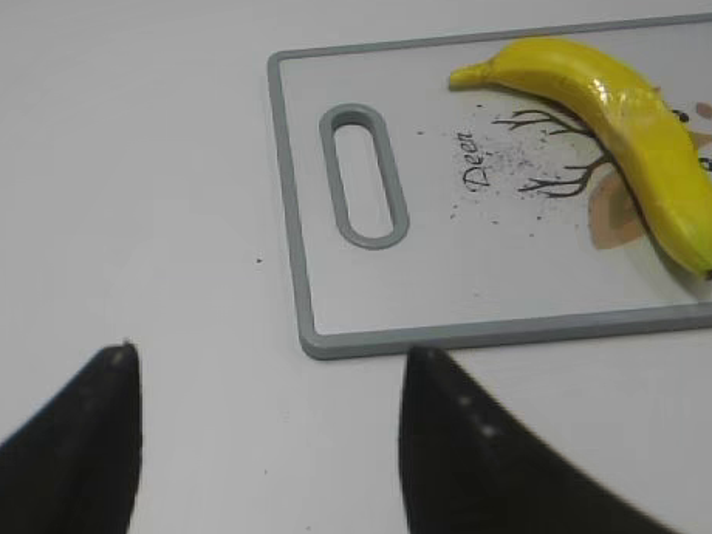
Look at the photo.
- Please estimate the fingertips' distance from the banana at (x=626, y=112).
- It measures 37.1 cm.
